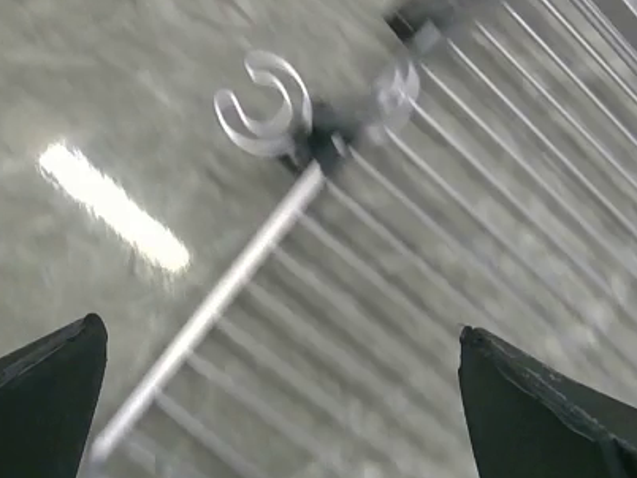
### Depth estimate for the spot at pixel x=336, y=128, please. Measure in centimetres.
That's 32.0 centimetres.

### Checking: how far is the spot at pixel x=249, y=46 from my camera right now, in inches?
Depth: 15.0 inches.

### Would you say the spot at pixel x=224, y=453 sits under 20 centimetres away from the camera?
nope

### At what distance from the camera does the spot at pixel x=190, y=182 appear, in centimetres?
The camera is 36.2 centimetres from the spot at pixel x=190, y=182.

